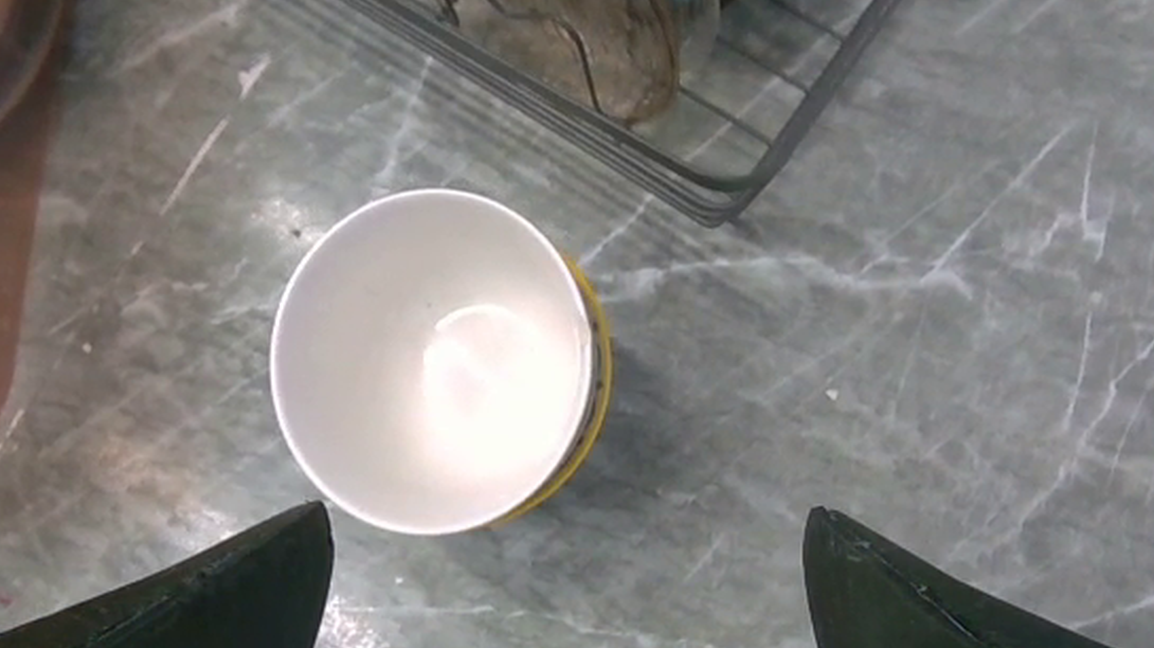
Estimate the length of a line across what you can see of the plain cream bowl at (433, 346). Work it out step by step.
Actual size ≈ 11.6 cm
Edges: (312, 482), (550, 244)
Size in the image = √((550 - 312)² + (482 - 244)²) = 337 px
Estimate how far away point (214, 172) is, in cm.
42.5
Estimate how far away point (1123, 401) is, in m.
0.369
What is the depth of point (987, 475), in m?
0.371
